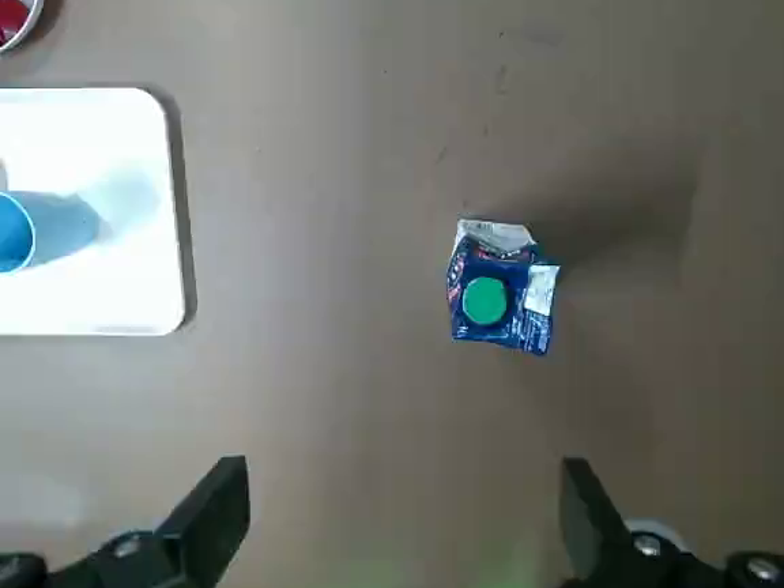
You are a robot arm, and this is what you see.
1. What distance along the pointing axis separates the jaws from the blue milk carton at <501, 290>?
22.9 centimetres
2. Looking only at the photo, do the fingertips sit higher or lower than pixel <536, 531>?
higher
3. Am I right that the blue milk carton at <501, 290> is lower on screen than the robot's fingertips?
no
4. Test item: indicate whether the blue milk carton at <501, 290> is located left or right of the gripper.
right
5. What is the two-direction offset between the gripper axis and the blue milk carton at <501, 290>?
right 5.4 centimetres; up 2.1 centimetres
